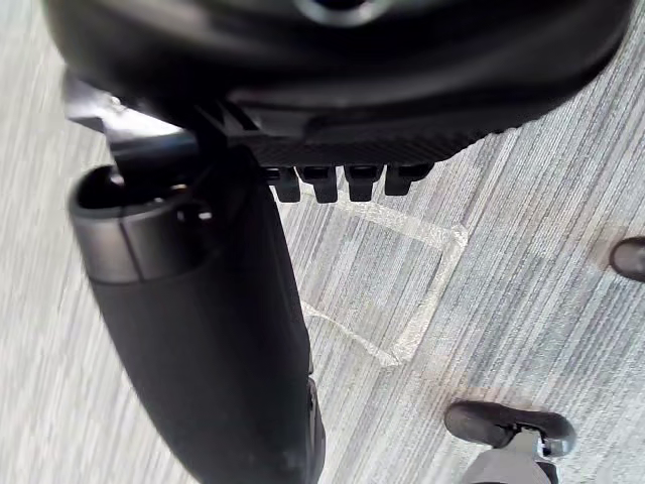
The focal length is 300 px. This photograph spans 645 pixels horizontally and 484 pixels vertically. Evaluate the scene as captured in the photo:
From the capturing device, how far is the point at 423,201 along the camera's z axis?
59.0 cm

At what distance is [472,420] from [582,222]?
0.37 metres

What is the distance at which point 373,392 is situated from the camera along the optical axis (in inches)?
24.28

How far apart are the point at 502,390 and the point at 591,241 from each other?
0.28 meters

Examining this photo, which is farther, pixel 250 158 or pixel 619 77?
pixel 619 77

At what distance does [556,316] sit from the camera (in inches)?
18.71

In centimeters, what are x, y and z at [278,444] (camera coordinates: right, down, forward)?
(-1.0, 3.9, 6.0)

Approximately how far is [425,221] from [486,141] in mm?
173

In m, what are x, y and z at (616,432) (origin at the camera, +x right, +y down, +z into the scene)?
(0.421, 0.271, 0.430)

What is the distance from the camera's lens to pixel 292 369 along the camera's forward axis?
0.203ft

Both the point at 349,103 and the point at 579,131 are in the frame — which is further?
the point at 579,131

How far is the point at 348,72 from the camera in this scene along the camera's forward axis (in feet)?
0.14

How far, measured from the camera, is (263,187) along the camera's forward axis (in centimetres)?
6.4

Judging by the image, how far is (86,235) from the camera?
0.04 metres

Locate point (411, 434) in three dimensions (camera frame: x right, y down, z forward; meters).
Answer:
(0.158, 0.354, 0.573)

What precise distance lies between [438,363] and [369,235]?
0.913 feet

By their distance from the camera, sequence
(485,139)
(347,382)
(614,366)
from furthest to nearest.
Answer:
(347,382) > (485,139) > (614,366)

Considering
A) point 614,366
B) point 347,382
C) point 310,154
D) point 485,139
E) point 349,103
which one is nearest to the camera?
point 349,103

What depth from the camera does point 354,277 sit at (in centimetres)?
65.5

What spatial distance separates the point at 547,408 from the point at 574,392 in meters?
0.05

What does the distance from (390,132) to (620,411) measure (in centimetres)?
61.4

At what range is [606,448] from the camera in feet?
1.43

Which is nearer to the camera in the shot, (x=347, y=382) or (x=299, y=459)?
(x=299, y=459)
